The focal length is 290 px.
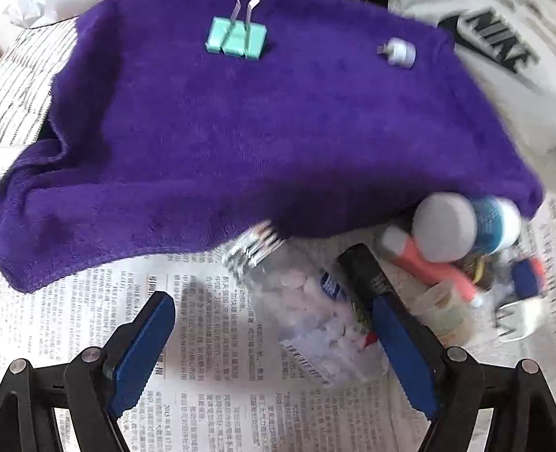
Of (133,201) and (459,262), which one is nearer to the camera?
(133,201)

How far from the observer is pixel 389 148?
0.586ft

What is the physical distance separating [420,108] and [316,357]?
0.207 metres

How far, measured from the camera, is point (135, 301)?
122mm

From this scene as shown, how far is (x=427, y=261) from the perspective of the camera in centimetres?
14.5

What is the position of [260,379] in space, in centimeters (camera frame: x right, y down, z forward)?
(-0.8, 7.1, 12.0)

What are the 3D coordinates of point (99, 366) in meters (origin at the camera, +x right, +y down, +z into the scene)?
(-0.050, 0.040, 0.062)

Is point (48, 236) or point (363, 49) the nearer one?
point (48, 236)

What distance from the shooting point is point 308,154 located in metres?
0.163

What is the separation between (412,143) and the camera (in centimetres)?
18.5

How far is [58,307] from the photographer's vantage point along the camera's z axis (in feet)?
0.362

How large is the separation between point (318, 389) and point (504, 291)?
160 millimetres

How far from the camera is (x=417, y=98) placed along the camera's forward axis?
209 millimetres

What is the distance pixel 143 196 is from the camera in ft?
0.344

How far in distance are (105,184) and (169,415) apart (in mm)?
106

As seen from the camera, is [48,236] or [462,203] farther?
[462,203]

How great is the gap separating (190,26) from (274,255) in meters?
0.203

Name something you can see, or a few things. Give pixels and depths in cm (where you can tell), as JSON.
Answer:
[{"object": "small white plug adapter", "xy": [398, 52], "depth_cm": 20.8}, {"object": "pink tube", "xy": [427, 263], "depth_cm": 14.5}, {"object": "clear pill bottle", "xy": [301, 301]}, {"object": "newspaper", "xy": [185, 362], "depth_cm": 11.6}, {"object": "green binder clip", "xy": [237, 38], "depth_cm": 17.8}, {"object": "black stick", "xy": [364, 273], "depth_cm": 13.6}]
